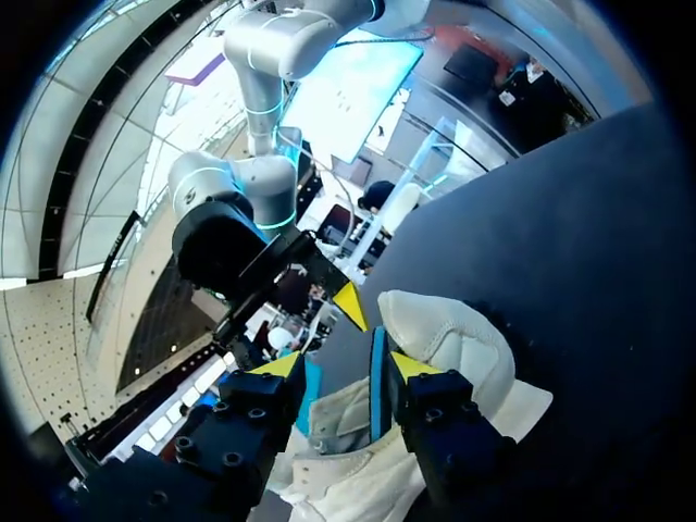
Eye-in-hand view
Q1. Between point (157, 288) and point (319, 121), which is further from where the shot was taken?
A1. The more distant is point (157, 288).

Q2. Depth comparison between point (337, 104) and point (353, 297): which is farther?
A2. I think point (337, 104).

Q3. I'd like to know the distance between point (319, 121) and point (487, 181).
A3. roughly 1.46m

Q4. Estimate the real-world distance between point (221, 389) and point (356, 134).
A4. Straight line: 1.66m.

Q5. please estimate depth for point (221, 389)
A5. 0.07m.

